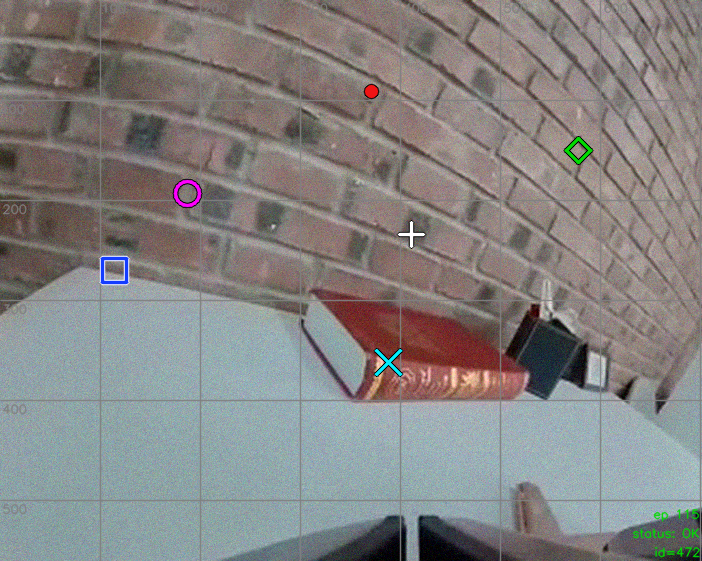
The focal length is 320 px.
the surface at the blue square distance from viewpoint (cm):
36.7
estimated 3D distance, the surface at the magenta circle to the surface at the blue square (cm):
12.8
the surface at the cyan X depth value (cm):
26.1
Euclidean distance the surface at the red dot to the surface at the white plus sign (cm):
19.2
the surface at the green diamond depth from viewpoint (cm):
48.5
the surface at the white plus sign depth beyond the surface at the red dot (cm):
6.6
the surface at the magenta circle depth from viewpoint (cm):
37.2
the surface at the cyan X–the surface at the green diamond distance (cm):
52.2
